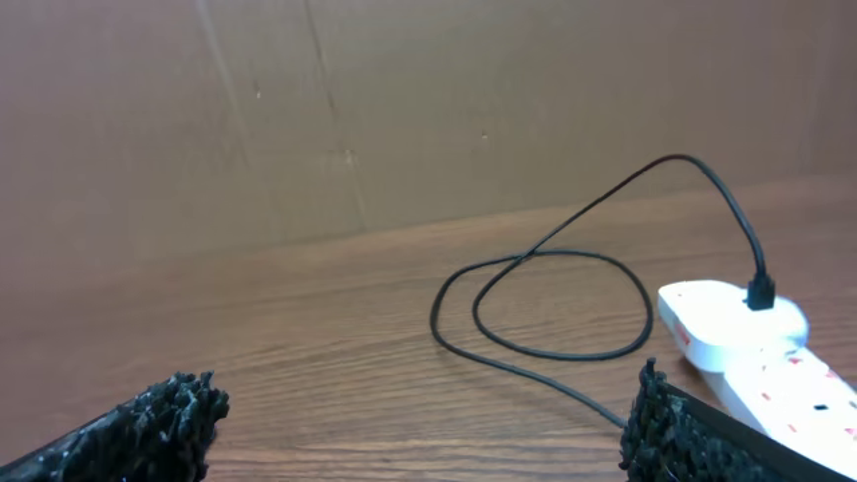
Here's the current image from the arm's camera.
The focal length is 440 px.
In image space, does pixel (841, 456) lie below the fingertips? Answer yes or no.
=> Yes.
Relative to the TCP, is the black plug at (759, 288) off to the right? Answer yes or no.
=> yes
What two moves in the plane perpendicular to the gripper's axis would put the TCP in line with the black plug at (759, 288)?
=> It's 207 mm to the right and 68 mm down.
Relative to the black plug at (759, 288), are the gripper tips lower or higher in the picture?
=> The gripper tips are lower in the picture.
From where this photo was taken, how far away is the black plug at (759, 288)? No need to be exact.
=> Close to 267 mm.
